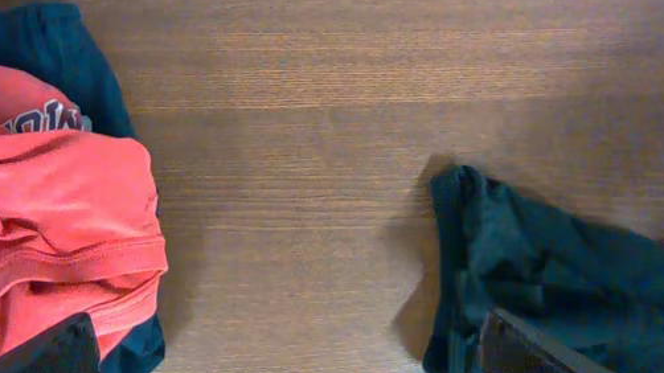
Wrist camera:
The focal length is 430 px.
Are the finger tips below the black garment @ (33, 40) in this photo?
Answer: yes
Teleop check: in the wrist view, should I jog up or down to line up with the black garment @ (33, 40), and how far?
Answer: 2.6 cm up
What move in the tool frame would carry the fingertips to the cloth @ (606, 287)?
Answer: 25.3 cm right; 15.5 cm down; 20.1 cm forward
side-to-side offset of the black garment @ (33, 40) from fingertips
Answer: 19.8 cm left
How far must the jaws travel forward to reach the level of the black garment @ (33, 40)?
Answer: 26.8 cm
